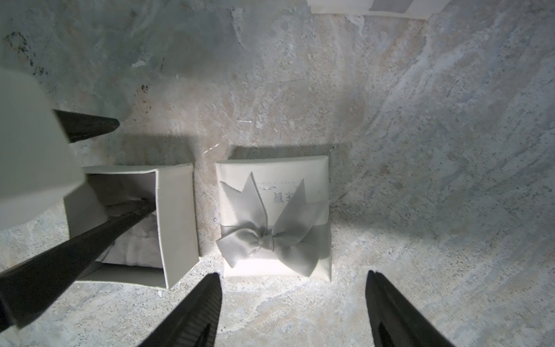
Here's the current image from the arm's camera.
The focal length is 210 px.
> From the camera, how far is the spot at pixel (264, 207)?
roughly 13.1cm
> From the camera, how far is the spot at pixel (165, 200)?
roughly 13.7cm
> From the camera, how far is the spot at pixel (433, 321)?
roughly 14.5cm
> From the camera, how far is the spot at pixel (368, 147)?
roughly 13.8cm
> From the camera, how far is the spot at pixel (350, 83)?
roughly 13.5cm
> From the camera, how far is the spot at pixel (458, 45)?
roughly 12.1cm
